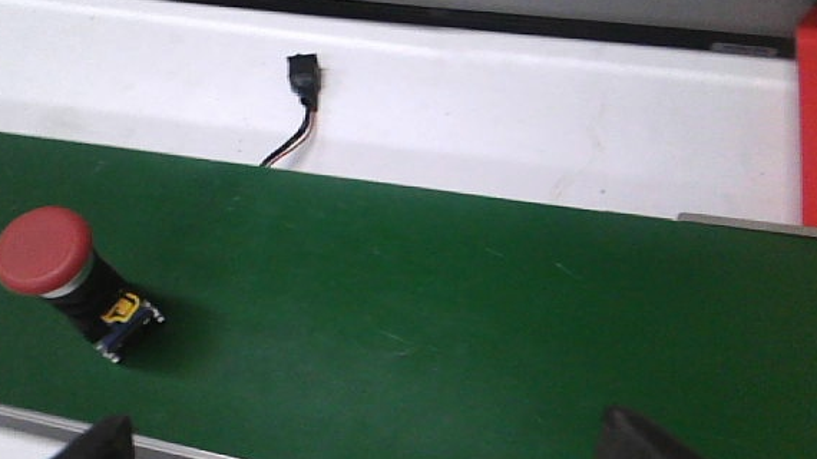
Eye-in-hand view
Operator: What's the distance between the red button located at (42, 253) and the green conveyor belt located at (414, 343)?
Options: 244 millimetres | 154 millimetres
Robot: 154 millimetres
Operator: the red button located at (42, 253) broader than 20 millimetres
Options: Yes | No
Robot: Yes
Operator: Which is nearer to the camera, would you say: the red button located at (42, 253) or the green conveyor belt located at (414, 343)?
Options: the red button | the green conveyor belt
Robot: the red button
